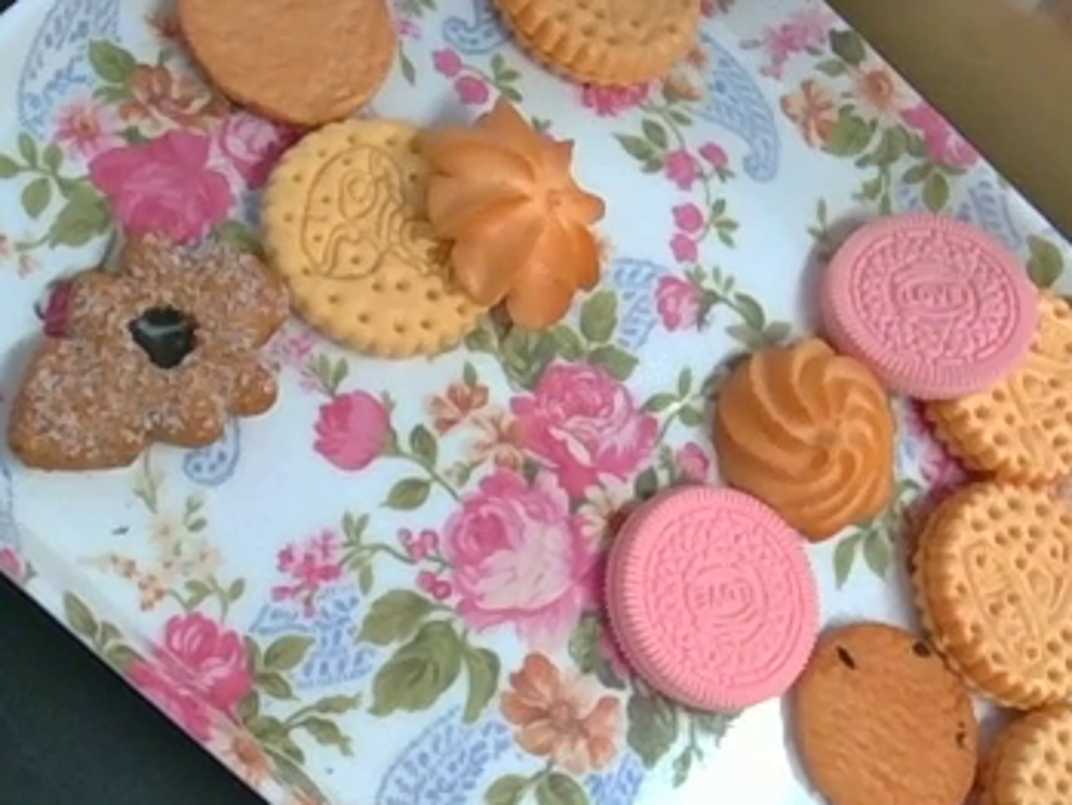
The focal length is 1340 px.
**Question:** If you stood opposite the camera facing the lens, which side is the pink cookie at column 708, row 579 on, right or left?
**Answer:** Left

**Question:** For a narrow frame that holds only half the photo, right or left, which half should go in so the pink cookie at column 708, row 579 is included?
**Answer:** Right

